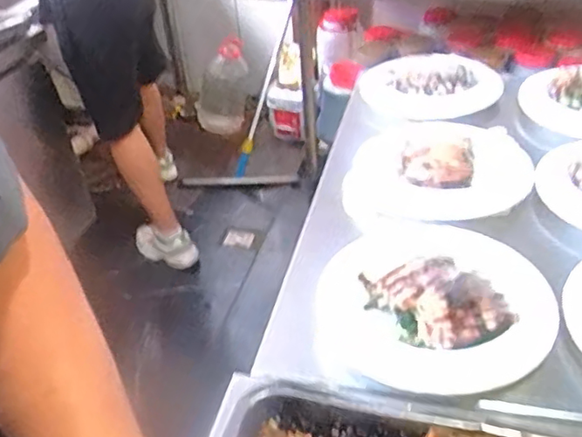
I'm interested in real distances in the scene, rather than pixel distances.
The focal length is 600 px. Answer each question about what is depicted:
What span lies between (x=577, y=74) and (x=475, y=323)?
28.95 inches

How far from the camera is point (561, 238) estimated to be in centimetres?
76.9

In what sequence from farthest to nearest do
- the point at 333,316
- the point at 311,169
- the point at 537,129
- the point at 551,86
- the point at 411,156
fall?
the point at 311,169 → the point at 551,86 → the point at 537,129 → the point at 411,156 → the point at 333,316

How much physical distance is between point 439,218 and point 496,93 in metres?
0.373

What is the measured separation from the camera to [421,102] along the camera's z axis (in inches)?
44.28

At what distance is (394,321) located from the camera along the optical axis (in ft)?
2.081

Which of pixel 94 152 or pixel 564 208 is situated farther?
pixel 94 152

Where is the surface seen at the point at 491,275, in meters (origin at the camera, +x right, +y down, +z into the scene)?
(0.221, 0.063, 0.659)

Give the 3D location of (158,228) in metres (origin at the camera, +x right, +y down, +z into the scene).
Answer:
(-0.458, 0.035, 2.074)

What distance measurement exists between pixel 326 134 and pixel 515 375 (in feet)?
7.274

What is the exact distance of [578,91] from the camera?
1065 mm

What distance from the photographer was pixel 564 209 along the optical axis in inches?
32.38

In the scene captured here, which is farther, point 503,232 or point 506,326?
point 503,232

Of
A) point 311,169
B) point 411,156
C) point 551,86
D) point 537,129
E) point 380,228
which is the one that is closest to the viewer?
point 380,228

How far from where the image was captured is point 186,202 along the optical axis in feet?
8.139

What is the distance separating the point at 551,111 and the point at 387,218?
0.477 metres

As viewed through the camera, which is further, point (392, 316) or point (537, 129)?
point (537, 129)

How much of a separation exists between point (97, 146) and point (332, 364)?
1.906 meters

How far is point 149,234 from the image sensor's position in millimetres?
2073

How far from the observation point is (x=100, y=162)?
2320 mm

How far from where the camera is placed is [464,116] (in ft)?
3.544

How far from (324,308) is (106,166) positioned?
6.043 ft

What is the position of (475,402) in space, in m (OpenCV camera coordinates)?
(0.177, 0.176, 0.574)
